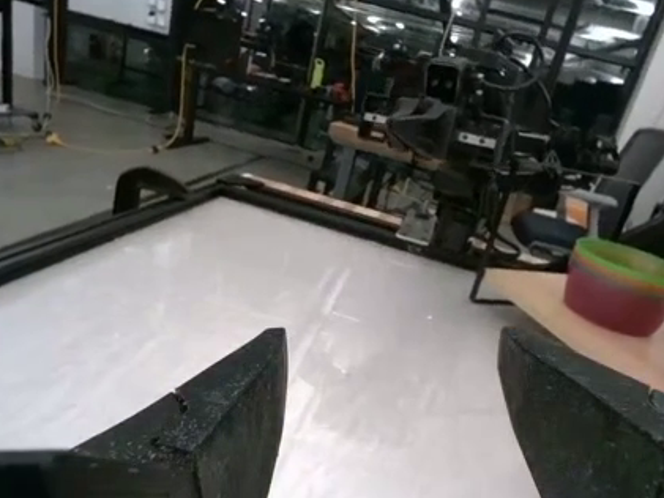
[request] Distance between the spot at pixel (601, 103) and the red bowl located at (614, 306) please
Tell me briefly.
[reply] It's about 4.44 meters.
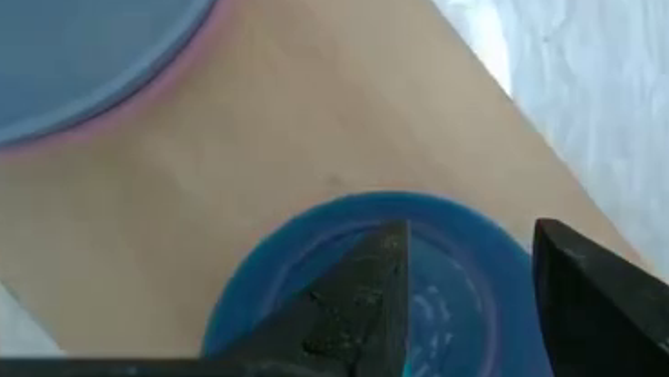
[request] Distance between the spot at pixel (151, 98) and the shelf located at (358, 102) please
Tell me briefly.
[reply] It's about 0.08 meters.
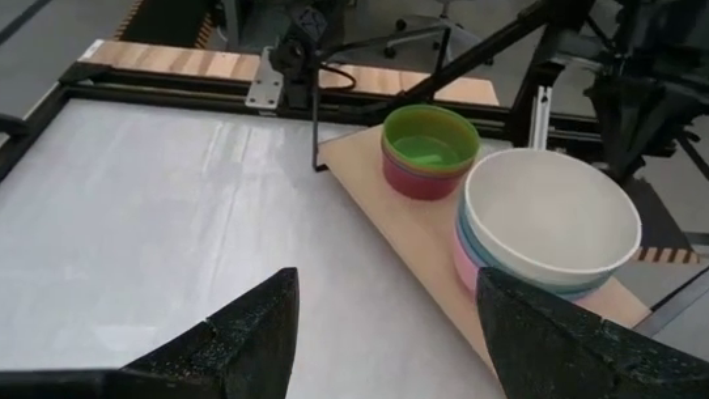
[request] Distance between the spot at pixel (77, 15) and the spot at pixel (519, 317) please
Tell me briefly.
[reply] It's about 3.39 meters.
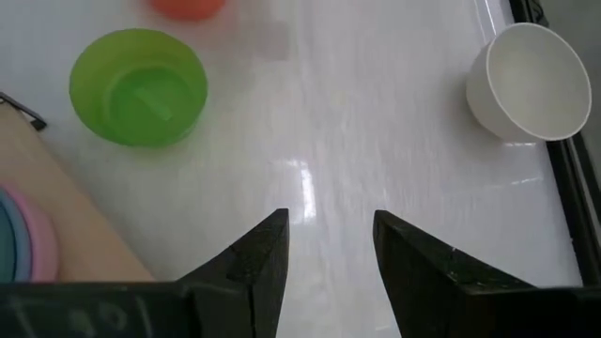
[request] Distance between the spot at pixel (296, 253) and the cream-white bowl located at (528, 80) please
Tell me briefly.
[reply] It's about 0.39 meters.
